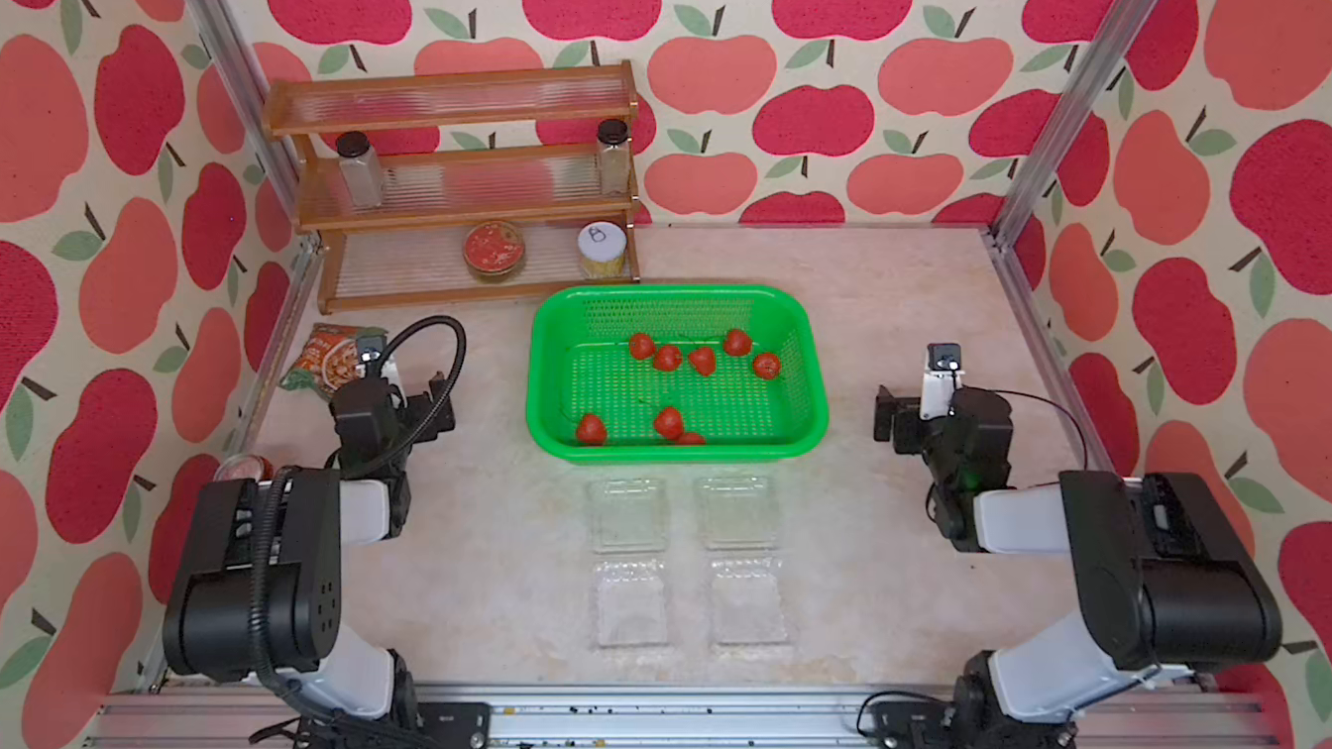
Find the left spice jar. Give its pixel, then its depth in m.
(356, 152), 0.984 m
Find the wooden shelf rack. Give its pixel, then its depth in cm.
(416, 188), 116.8 cm
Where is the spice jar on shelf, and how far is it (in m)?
(613, 146), 1.002 m
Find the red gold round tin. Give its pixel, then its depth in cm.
(494, 251), 113.8 cm
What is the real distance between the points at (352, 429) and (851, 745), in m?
0.616
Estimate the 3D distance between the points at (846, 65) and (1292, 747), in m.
0.925
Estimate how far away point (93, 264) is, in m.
0.749
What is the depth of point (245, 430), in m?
1.044
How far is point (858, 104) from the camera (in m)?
1.103
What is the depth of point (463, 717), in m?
0.768
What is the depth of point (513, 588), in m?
0.858
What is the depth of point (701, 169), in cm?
118.8
